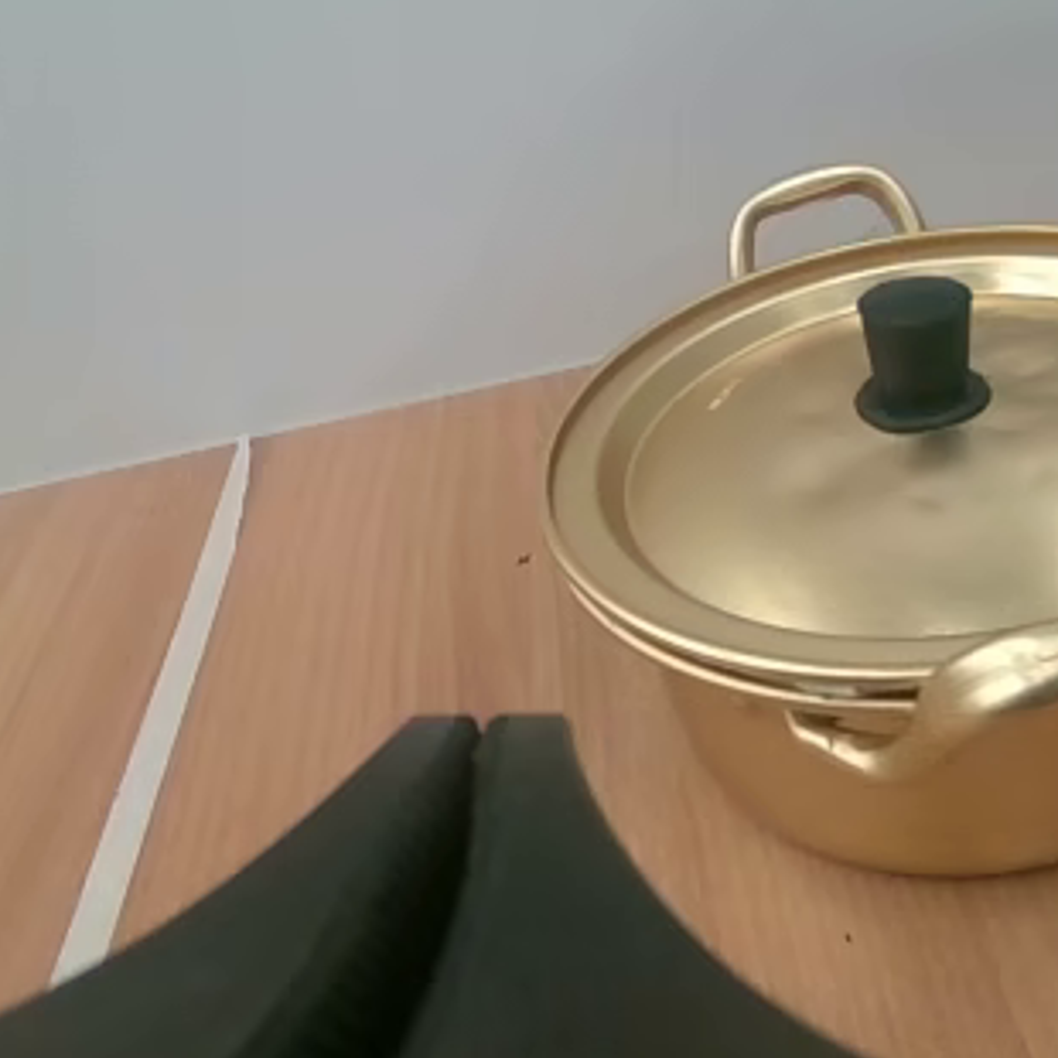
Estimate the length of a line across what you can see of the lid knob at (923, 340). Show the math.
Actual size ≈ 3.1 cm
Edges: (923, 278), (923, 431)
Size in the image = 431 - 278 = 153 px
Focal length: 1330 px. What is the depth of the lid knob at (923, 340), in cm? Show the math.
Distance from the camera = focal length × actual size / size in the image = 1330 × 3.1 / 153 = 26.9 cm
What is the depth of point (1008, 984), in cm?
24.9
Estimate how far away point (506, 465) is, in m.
0.450
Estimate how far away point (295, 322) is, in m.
0.481
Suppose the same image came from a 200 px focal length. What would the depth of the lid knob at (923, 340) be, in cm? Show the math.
Distance from the camera = focal length × actual size / size in the image = 200 × 3.1 / 153 = 4.1 cm
